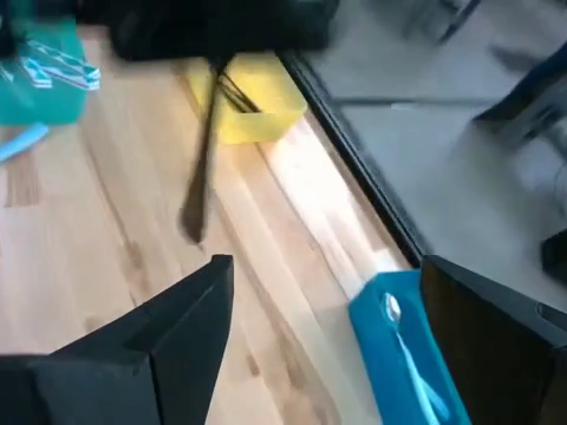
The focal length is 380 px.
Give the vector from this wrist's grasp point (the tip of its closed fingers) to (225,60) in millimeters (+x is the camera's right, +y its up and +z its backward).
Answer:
(-36, 71, -26)

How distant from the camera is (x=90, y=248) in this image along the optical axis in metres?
0.382

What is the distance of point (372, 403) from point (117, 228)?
32.8cm

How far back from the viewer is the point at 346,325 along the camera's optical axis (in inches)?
17.74

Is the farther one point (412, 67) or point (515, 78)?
point (515, 78)

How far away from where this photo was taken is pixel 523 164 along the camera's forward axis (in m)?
2.726

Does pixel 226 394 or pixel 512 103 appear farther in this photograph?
pixel 512 103

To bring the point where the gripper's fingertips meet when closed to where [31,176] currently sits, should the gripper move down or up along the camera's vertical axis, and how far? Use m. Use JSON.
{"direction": "up", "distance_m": 0.054}

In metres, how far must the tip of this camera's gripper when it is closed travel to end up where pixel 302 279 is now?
0.359

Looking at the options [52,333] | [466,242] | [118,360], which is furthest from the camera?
[466,242]

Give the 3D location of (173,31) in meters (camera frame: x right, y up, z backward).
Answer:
(-0.039, 0.065, -0.138)

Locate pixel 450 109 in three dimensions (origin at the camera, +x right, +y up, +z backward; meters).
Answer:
(1.219, 0.754, -2.735)

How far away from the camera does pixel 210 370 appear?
87mm

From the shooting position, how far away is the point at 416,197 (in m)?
2.015

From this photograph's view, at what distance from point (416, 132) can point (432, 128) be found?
8.23 inches

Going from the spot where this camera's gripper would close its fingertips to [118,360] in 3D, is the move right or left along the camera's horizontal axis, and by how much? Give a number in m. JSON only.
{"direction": "left", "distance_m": 0.039}

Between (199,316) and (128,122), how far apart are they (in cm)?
46.0

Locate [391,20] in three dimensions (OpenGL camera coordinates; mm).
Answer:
(917, 1625, -3187)

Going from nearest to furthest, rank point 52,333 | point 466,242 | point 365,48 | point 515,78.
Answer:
point 52,333
point 466,242
point 365,48
point 515,78

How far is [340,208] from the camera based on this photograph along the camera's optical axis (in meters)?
0.550

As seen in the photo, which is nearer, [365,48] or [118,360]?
[118,360]

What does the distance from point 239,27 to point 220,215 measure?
0.349 m

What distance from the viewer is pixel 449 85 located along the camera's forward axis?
2934 millimetres

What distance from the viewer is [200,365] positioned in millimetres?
79

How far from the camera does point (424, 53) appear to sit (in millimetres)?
3082

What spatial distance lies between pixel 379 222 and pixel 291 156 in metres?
0.164

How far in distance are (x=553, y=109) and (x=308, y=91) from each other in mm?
2791
